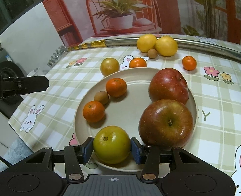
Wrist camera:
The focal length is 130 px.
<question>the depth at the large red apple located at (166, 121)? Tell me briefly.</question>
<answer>Around 4.7 inches.</answer>
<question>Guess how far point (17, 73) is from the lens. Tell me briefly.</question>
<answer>About 42.2 inches from the camera.</answer>
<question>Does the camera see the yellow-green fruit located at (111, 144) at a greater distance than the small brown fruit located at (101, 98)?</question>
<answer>no</answer>
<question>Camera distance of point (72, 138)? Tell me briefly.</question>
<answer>Close to 8.2 inches.</answer>
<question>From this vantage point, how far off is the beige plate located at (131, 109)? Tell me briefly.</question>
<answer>Roughly 8.5 inches.</answer>
